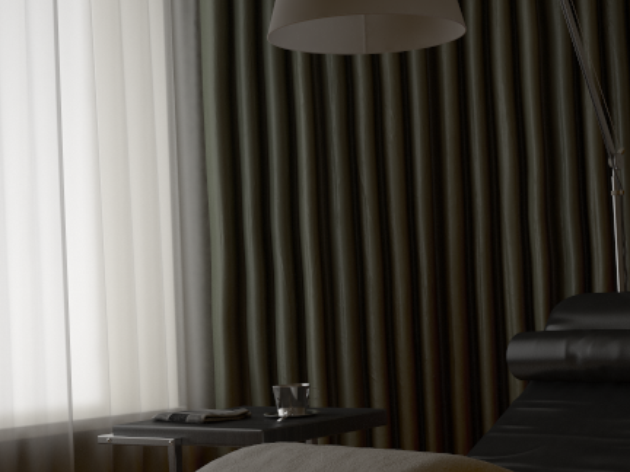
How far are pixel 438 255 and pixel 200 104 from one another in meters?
0.95

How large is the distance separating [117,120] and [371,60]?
0.85 metres

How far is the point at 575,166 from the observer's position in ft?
13.9

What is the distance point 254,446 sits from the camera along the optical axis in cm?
279

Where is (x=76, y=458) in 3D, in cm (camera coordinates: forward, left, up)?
(402, 73, -68)

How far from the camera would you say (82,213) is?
4073 millimetres

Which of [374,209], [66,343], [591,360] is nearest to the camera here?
[591,360]

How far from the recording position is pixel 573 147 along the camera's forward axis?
423 cm

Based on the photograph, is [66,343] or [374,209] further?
[374,209]

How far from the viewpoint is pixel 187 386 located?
13.9ft

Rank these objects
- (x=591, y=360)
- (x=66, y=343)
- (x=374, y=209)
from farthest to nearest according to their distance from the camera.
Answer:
(x=374, y=209) → (x=66, y=343) → (x=591, y=360)

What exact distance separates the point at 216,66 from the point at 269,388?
1.08 metres

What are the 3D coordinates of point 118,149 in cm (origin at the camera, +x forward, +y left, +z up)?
(416, 62, 28)

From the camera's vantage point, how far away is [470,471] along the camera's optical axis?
8.00ft

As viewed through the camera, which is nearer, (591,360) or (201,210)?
(591,360)

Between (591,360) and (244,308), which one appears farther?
(244,308)

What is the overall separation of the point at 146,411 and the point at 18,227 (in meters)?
0.73

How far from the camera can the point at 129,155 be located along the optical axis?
13.7ft

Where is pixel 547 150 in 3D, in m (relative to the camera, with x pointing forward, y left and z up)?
(4.32, -0.79, 0.29)

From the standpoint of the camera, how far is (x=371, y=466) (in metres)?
2.44

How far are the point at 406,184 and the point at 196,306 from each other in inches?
31.8

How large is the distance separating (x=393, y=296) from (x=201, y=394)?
0.71m

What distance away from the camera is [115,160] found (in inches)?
164
